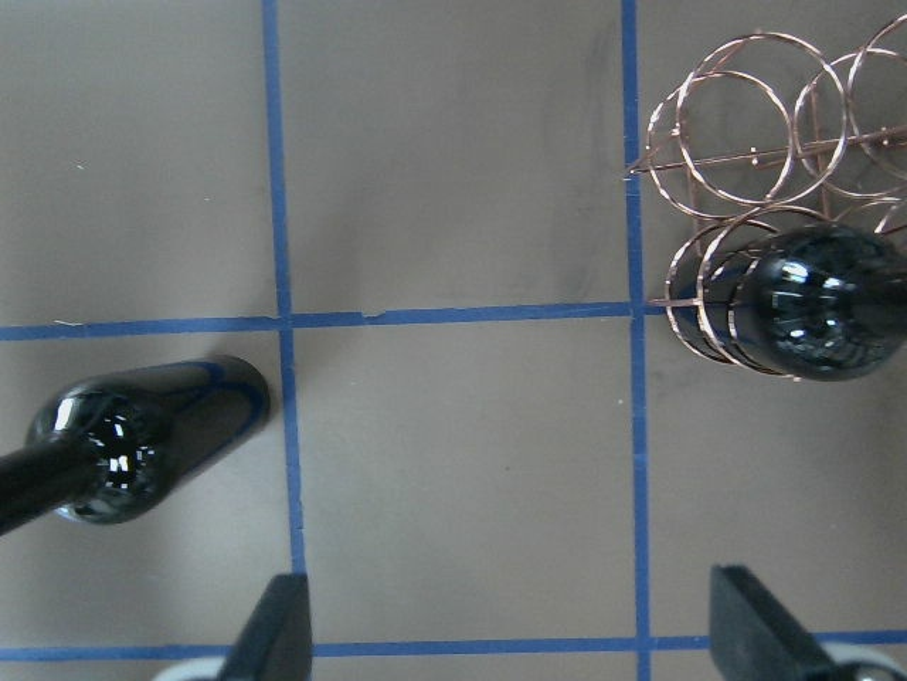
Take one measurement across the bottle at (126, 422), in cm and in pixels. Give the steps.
Physical size ≈ 6.9 cm
Endpoints: (118, 374), (143, 511)
Size in the image = sqrt((143 - 118)^2 + (511 - 374)^2) = 139 px
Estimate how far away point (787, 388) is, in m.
0.451
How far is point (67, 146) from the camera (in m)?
0.457
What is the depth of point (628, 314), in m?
0.452
